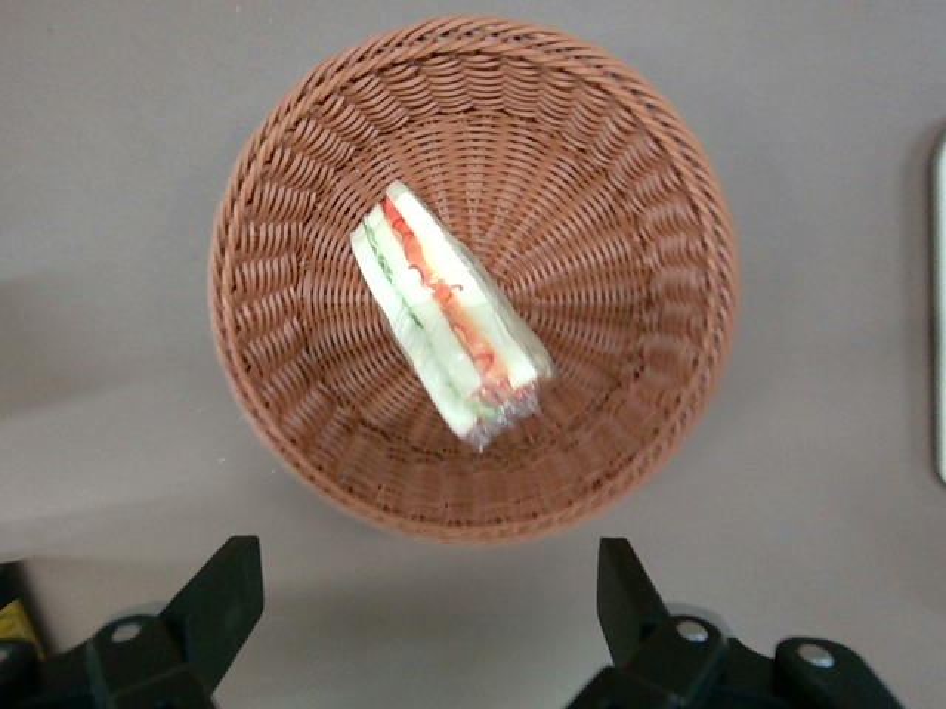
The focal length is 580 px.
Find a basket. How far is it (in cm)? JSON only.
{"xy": [621, 194], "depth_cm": 34.3}
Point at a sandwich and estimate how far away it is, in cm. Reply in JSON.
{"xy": [445, 316], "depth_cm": 27.1}
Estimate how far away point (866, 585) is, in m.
0.426
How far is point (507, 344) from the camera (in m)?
0.259
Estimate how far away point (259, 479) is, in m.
0.403
